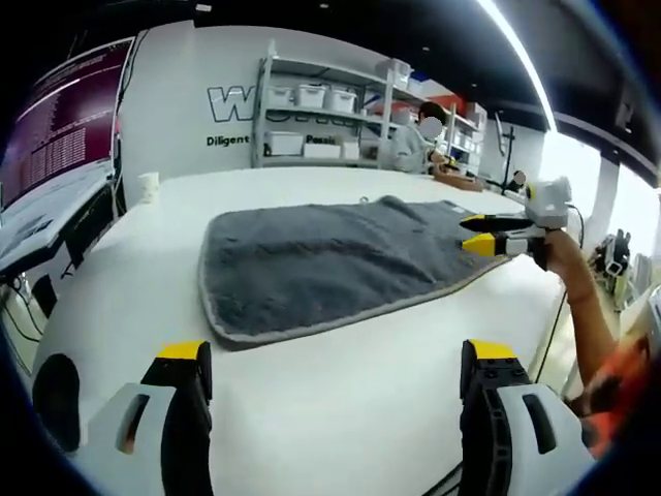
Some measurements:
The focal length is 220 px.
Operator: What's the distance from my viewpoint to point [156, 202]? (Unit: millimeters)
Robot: Roughly 473 mm.
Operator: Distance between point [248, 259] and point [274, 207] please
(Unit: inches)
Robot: Somewhere around 9.0 in.
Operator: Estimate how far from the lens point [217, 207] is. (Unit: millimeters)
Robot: It's roughly 442 mm from the lens.
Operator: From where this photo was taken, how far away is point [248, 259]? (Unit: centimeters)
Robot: It's 24.9 cm away.
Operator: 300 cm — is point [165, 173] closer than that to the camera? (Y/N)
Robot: Y
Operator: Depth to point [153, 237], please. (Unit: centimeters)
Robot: Maybe 29.0 cm.
